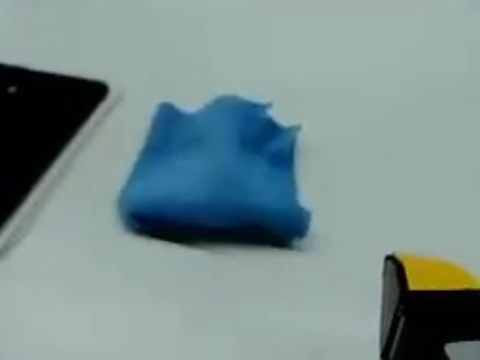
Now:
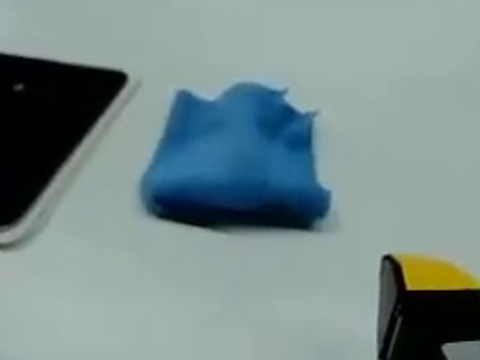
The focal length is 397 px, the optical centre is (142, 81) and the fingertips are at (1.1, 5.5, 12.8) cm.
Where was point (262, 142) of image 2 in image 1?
[243, 159]
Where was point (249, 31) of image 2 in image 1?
[236, 40]
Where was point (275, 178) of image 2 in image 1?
[255, 196]
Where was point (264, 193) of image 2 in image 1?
[243, 211]
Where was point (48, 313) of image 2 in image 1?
[26, 326]
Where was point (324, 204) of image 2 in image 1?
[304, 224]
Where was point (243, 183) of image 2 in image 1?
[222, 201]
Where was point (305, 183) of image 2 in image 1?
[285, 202]
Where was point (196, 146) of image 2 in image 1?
[175, 161]
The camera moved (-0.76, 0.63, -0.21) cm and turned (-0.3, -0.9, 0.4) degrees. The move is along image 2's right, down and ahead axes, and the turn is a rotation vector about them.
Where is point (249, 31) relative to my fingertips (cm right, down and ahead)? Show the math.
Match in image 1: (236, 40)
Lens distortion: small
Corrected for the turn = (236, 40) rotated by (0.3, 0.9, -0.4) degrees = (242, 37)
Parallax in x = 242 - 249 = -7 px, too small to triangulate
Estimated depth: about 34.5 cm
Right of the camera: about 9.6 cm
Down from the camera: about -4.5 cm
From the fingertips = (right, down, depth) - fingertips = (9.6, -4.5, 34.5) - (1.1, 5.5, 12.8) = (8.5, -10.0, 21.7) cm
Between the fingers? no
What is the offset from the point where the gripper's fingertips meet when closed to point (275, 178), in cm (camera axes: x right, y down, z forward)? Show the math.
Match in image 1: (255, 196)
Lens distortion: too large to triangulate
Estimated depth: about 18.0 cm
Right of the camera: about 6.4 cm
Down from the camera: about 4.7 cm
From the fingertips = (right, down, depth) - fingertips = (6.4, 4.7, 18.0) - (1.1, 5.5, 12.8) = (5.3, -0.8, 5.2) cm
Between the fingers? no
